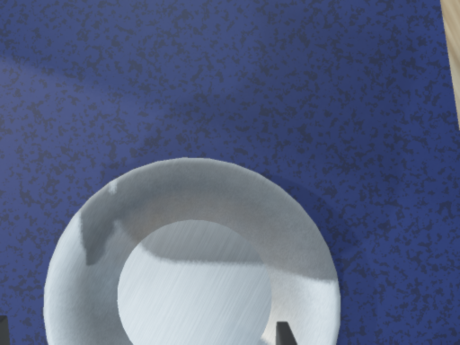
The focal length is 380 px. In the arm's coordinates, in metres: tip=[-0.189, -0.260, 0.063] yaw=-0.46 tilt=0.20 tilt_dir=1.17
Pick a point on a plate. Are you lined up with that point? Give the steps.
Plate: pixel (190, 262)
Spot straight below the gripper: (171, 291)
Gap right in the image ≈ 0.010 m
Gap up in the image ≈ 0.015 m
Image right, in the arm's axes = (cos(yaw), sin(yaw)) = (cos(-0.46), sin(-0.46)) = (0.896, -0.444)
Image up, in the arm's axes = (-sin(yaw), cos(yaw)) = (0.444, 0.896)
Move = gap right · image right + gap up · image up = 0.010 · (0.896, -0.444) + 0.015 · (0.444, 0.896) = (0.016, 0.009) m
New position = tip + move = (-0.189, -0.260) + (0.016, 0.009) = (-0.173, -0.251) m
Length of the move = √(0.016² + 0.009²) = 0.018 m
Lined up (within 0.02 m)? 0.018 < 0.02, so yes
